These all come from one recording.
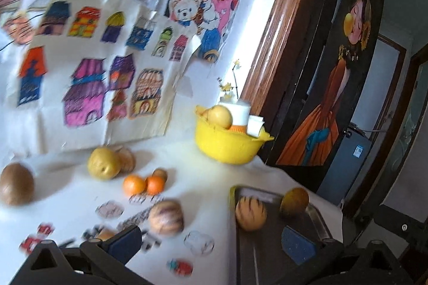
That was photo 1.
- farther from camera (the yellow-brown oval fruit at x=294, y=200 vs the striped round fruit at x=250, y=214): The yellow-brown oval fruit.
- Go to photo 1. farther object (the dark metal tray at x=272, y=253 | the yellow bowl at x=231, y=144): The yellow bowl.
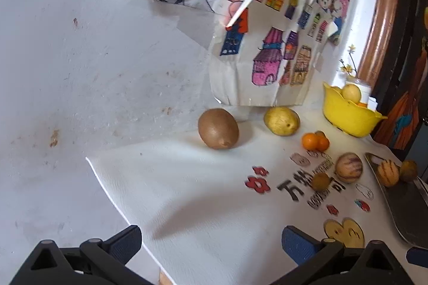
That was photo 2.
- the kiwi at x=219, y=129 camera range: 275 millimetres.
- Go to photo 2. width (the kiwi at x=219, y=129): 54 millimetres.
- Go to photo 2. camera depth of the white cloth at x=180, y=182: 230 millimetres.
